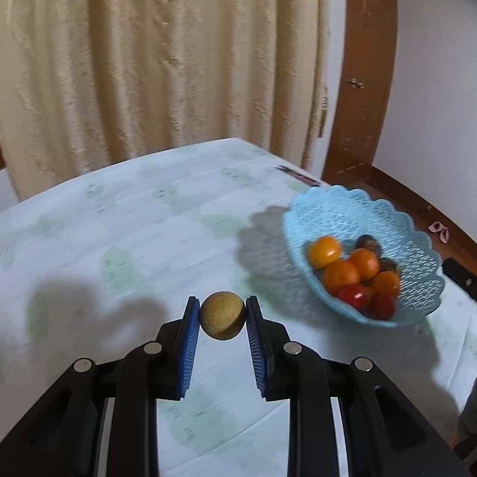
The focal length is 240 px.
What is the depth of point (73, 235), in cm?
30.2
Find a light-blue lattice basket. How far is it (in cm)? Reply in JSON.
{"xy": [371, 220], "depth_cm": 29.5}
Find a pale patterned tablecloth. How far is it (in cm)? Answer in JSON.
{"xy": [133, 235], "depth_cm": 30.4}
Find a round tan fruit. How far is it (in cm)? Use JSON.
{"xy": [222, 315], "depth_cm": 11.0}
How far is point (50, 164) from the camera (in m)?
0.511
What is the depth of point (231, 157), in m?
0.485
